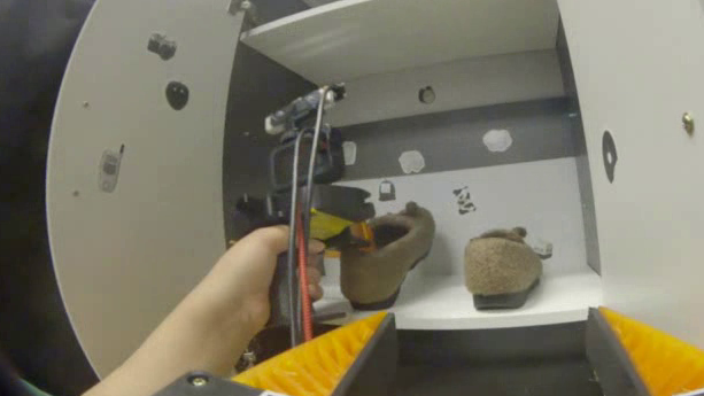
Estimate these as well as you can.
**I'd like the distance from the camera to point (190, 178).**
It's 468 mm away.

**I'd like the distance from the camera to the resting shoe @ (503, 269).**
It's 346 mm away.

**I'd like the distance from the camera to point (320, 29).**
It's 537 mm away.

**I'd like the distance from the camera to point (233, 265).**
It's 302 mm away.

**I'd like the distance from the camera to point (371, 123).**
It's 706 mm away.

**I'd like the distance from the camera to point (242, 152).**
It's 573 mm away.

